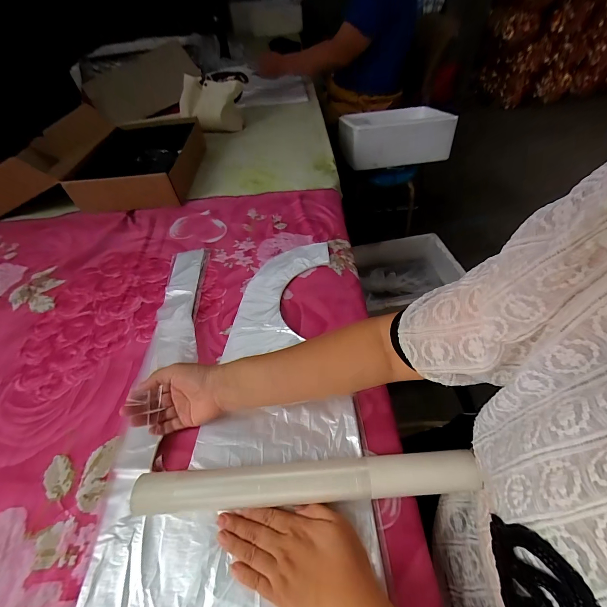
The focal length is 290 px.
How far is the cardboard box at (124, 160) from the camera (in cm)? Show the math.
Edge pixels: (61, 181), (198, 169)
Physical size ≈ 37.9 cm
Size in pixels = √((198 - 61)² + (181 - 169)²) = 138 px
Depth = focal length · physical size / size in pixels = 290 · 37.9 / 138 = 79.6 cm
